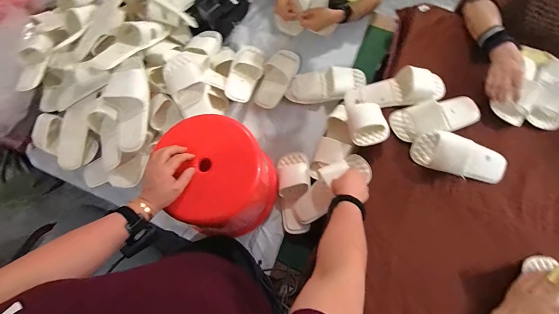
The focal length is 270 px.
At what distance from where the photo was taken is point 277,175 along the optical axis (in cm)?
79.4

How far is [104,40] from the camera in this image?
851 millimetres

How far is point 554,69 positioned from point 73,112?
4.628 ft

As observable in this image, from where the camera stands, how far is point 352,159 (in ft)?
2.411

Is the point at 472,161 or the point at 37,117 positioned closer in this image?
the point at 472,161

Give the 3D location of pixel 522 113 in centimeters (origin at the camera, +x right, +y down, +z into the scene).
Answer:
(65.3, -11.7, 72.9)

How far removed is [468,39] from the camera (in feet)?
2.649

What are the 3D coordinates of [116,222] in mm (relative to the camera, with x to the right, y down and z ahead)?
(-286, 115, 476)

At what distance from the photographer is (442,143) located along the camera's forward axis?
0.683 metres

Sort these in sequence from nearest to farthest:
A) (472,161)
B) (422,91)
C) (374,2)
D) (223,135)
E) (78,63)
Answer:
(223,135), (472,161), (422,91), (78,63), (374,2)

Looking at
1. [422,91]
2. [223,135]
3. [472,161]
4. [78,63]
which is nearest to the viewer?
[223,135]

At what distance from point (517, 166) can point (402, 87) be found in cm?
38.0

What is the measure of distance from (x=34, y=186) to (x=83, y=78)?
39.64 inches

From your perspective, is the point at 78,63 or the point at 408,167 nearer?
the point at 408,167

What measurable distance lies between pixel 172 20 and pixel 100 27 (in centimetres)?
22.4

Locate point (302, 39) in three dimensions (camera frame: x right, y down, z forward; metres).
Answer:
(0.080, -0.413, 0.952)

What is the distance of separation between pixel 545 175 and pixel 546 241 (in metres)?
0.184

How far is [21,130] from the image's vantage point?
0.887m

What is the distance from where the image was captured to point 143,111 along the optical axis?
29.38 inches

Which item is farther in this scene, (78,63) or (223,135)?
(78,63)

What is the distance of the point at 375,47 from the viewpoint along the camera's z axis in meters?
0.935

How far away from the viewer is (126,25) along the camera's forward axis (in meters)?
0.835

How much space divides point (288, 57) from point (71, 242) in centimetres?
74.2
